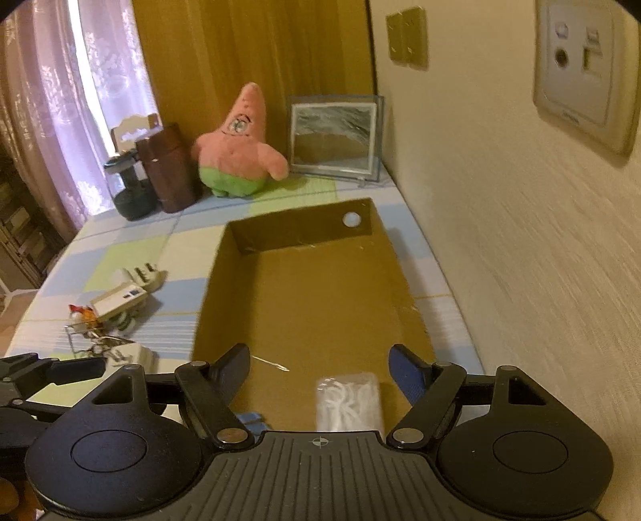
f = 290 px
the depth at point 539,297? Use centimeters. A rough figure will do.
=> I'd say 18 centimeters.
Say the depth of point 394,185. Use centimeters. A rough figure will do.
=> Close to 57 centimeters.
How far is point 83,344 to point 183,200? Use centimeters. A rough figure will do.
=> They're about 39 centimeters apart.
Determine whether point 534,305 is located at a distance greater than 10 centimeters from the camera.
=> Yes
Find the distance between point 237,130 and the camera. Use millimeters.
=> 550 millimeters.
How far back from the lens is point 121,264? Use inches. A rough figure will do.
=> About 20 inches from the camera.
